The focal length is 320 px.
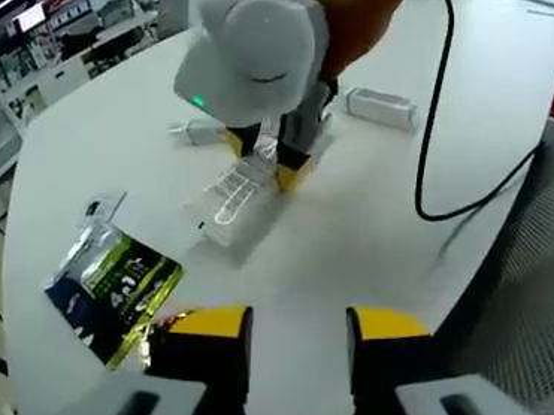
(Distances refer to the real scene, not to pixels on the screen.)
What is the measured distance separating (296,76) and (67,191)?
434 mm

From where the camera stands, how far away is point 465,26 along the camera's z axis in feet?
1.75

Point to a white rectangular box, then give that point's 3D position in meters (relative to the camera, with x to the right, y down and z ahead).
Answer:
(375, 106), at (0.112, -0.114, 0.333)

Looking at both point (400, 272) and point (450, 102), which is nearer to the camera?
point (400, 272)

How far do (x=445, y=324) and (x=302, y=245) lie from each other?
0.13 meters

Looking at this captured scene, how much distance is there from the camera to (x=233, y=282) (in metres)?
0.25

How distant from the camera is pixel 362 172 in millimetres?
297

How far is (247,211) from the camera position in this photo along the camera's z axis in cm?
25.9

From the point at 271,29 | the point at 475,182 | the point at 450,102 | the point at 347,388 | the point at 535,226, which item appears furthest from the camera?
the point at 450,102

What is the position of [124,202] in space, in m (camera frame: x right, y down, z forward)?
(-0.186, -0.002, 0.354)

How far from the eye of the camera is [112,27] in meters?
2.29

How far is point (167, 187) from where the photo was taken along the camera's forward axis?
0.35 metres

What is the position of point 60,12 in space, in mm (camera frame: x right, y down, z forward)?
(-3702, -2994, 3520)

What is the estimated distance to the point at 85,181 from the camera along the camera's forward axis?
415 mm

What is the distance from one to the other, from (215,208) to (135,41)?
2.97 m

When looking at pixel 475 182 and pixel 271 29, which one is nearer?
pixel 271 29

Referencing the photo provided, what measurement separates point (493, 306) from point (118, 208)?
15.33 inches

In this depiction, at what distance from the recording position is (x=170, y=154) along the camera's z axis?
40.2cm
